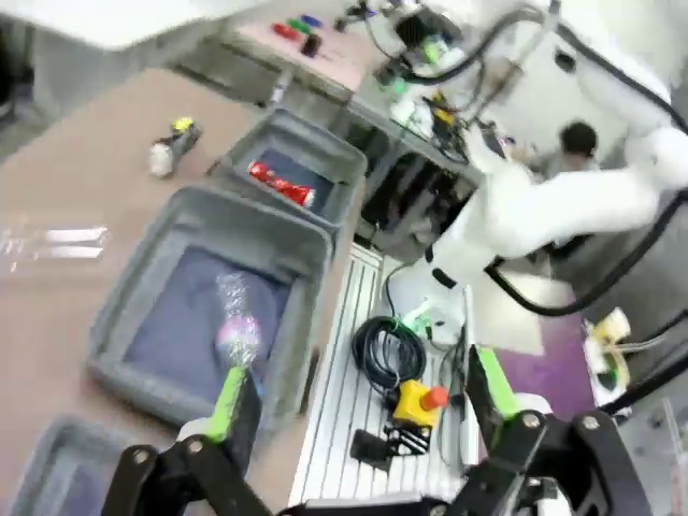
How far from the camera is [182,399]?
12.29 inches

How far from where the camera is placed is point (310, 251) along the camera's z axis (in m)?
0.547

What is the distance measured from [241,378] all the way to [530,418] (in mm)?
93

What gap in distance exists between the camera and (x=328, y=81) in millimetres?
1663

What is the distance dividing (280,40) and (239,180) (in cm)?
152.0

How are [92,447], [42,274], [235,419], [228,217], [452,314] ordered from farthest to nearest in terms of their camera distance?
1. [452,314]
2. [228,217]
3. [42,274]
4. [92,447]
5. [235,419]

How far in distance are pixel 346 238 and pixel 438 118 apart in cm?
147.5

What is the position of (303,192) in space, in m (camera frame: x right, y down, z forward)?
(-0.071, -0.125, 0.677)

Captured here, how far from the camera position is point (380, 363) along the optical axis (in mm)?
745

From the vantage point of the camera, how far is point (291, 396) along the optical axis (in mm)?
373

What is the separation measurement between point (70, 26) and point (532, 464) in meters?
1.287

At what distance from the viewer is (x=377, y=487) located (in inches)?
23.06

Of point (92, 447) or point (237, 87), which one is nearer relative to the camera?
point (92, 447)

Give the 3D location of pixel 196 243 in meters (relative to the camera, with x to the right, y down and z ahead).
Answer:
(-0.214, -0.029, 0.537)

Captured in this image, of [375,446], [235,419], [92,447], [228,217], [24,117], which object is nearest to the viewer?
[235,419]

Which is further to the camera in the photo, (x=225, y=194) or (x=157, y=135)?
(x=157, y=135)

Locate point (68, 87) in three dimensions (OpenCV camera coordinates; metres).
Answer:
(-1.360, -0.870, 1.436)

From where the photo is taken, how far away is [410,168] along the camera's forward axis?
225.5 cm

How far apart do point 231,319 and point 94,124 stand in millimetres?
477

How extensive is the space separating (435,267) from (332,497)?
481 mm

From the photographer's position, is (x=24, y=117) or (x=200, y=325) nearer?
(x=200, y=325)

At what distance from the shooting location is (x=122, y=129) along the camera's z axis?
2.004 ft

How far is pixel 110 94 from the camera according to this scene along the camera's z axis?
652 mm
